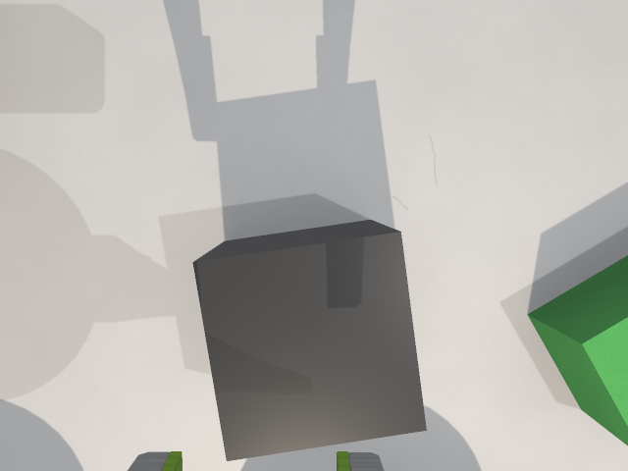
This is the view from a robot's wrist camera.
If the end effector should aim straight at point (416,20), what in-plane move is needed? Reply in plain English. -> Jog 5 centimetres right and 11 centimetres up.
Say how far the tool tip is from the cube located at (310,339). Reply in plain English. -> Roughly 4 centimetres.
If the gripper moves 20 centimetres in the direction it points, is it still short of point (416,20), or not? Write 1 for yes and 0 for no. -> 0
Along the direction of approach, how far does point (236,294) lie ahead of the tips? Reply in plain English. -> Roughly 3 centimetres ahead of the tips.
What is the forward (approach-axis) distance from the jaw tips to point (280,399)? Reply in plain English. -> Roughly 3 centimetres.
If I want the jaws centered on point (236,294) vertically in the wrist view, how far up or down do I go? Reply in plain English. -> 3 centimetres up in the wrist view.
